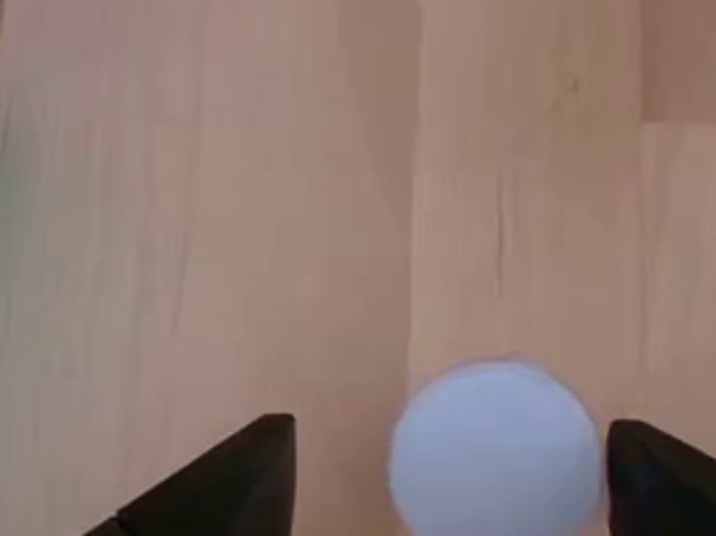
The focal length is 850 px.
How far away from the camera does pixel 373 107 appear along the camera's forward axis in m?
0.184

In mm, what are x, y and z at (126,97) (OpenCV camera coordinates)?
(-51, -37, 188)

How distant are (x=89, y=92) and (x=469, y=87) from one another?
3.29 inches

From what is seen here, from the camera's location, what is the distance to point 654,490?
8.6 centimetres

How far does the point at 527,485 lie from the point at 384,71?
0.110 metres

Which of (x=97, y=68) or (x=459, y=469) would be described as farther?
(x=97, y=68)

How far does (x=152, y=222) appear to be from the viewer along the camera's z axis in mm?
180

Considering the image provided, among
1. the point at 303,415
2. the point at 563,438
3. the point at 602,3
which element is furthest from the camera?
the point at 602,3

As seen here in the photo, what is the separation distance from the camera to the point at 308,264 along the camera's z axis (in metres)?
0.175

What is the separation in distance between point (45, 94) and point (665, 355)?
0.144 meters

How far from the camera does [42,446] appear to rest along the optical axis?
0.552 feet

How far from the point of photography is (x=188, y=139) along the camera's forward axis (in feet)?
0.606

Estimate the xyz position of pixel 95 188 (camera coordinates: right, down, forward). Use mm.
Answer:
(-56, -17, 183)

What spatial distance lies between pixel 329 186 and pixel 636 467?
0.103 metres

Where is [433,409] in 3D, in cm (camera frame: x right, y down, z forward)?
(1.0, 1.8, 10.6)

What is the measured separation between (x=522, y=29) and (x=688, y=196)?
0.168 ft

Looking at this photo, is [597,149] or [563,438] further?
[597,149]

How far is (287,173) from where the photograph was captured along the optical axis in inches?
7.13

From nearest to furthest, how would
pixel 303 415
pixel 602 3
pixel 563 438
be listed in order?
pixel 563 438
pixel 303 415
pixel 602 3

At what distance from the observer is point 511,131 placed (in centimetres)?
18.1

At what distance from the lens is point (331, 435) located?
16.5 centimetres

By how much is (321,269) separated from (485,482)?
0.080 metres
